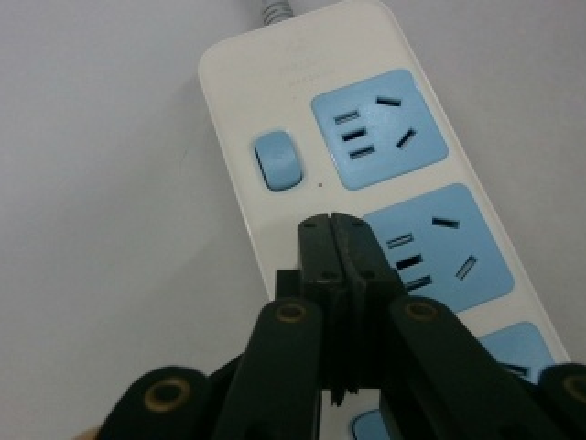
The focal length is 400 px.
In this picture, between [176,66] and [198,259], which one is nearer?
[198,259]

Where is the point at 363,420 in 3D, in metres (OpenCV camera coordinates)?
(0.017, 0.048, 0.095)

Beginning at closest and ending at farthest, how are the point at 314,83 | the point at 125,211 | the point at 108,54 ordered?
the point at 314,83
the point at 125,211
the point at 108,54

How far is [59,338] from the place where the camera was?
0.142 metres

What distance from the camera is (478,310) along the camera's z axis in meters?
0.108

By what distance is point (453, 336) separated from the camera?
0.203 ft

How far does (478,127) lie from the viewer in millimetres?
155

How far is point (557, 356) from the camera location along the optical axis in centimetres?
10.4

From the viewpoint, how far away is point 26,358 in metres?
0.141

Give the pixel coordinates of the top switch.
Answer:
(277, 160)

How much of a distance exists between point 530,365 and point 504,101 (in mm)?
104

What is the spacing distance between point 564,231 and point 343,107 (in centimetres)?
9.3

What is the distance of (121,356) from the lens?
0.456ft

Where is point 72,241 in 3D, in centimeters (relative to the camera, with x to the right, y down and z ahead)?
(-8.4, 0.8, 15.2)

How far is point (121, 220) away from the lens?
15.3 cm

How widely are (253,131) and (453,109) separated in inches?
3.30

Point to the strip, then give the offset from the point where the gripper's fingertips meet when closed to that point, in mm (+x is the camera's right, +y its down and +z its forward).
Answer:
(231, 83), offset (-32, -54, 21)

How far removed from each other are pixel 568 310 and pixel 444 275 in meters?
0.059
